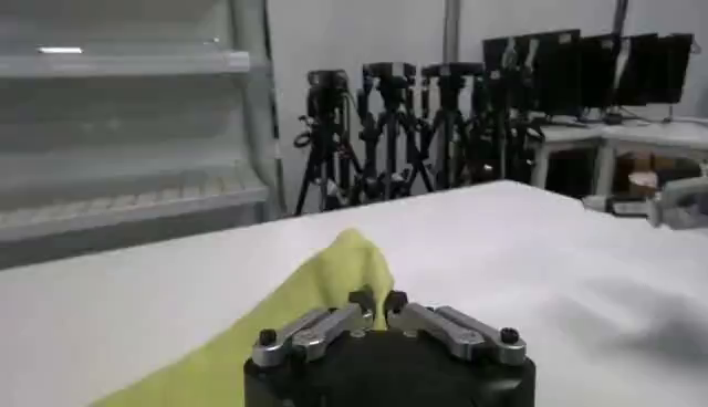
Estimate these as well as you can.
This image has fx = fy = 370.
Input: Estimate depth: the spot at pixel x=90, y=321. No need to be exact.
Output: 39 cm.
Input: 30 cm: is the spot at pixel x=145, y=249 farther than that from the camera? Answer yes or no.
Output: Yes.
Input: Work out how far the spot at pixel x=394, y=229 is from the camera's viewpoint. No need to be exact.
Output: 60 cm.
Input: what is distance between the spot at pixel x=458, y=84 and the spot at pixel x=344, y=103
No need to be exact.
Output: 56 cm.
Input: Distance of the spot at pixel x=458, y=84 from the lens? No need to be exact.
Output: 142 cm.
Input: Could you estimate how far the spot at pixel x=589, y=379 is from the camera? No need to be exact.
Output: 29 cm.
